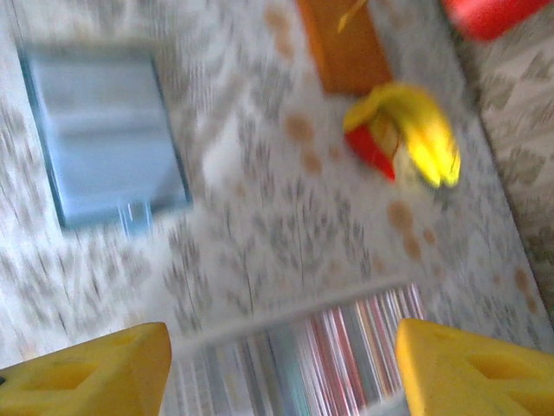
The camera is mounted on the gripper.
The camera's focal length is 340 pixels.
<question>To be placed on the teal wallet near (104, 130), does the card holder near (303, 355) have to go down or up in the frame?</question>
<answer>Up</answer>
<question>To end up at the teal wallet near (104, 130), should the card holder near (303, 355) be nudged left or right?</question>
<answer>Left</answer>
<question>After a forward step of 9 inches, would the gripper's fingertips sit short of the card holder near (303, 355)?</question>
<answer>No</answer>
